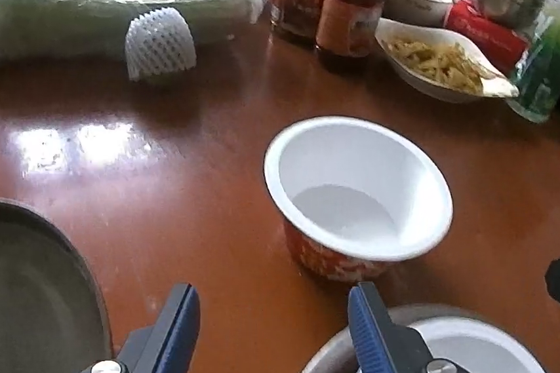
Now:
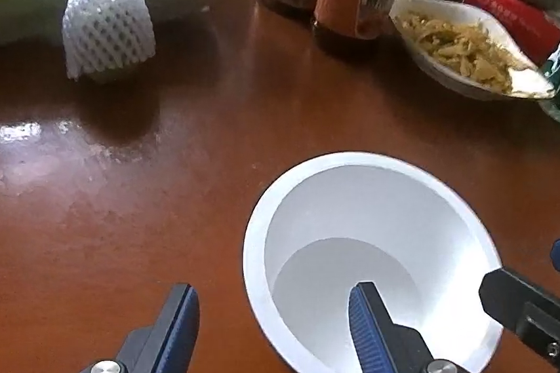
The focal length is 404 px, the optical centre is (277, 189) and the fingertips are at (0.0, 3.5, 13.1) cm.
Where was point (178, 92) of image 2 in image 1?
[213, 96]
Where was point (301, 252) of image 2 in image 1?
[301, 195]
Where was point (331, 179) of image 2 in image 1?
[323, 137]
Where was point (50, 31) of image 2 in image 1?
[110, 47]
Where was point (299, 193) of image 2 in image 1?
[297, 147]
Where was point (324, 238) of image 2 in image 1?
[319, 185]
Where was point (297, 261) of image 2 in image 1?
[300, 201]
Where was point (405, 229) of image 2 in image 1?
[383, 177]
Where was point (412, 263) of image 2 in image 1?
[389, 204]
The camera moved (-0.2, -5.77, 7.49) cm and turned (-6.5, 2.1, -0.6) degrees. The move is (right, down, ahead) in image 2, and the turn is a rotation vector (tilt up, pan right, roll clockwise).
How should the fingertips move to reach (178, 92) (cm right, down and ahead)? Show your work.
Match in image 1: (213, 96)
Lens distortion: small
Corrected for the turn = (213, 96) rotated by (6.5, -2.1, 0.6) degrees = (197, 45)
Parallax in y = 45 − 92 = -47 px
Pixels from centre = 45 − 189 = -144 px
Depth = (focal length × move down − pixels from centre × move ahead) ÷ parallax = (404 × (-5.77) − (-144) × 7.49) ÷ (-47) = (-2331.08 − (-1078.56)) ÷ (-47) = -1252.52 ÷ (-47) = 26.6 cm
Right of the camera ≈ -6.8 cm
Down from the camera ≈ -6.7 cm
From the fingertips = (right, down, depth) − fingertips = (-6.8, -6.7, 26.6) − (0.0, 3.5, 13.1) = (-6.8, -10.2, 13.5) cm
Between the fingers? no
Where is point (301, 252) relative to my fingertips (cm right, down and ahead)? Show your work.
Match in image 1: (301, 195)
Lens distortion: small
Corrected for the turn = (301, 195) rotated by (6.5, -2.1, 0.6) degrees = (286, 149)
Parallax in y = 149 − 252 = -103 px
Pixels from centre = 149 − 189 = -40 px
Depth = (focal length × move down − pixels from centre × move ahead) ÷ parallax = (404 × (-5.77) − (-40) × 7.49) ÷ (-103) = (-2331.08 − (-299.6)) ÷ (-103) = -2031.48 ÷ (-103) = 19.7 cm
Right of the camera = (x − centre x) × depth ÷ focal length = (301 − 277) × 19.7 ÷ 404 = 1.2 cm
Down from the camera = (y − centre y) × depth ÷ focal length = (252 − 189) × 19.7 ÷ 404 = 3.1 cm
From the fingertips = (right, down, depth) − fingertips = (1.2, 3.1, 19.7) − (0.0, 3.5, 13.1) = (1.2, -0.4, 6.6) cm
Between the fingers? no
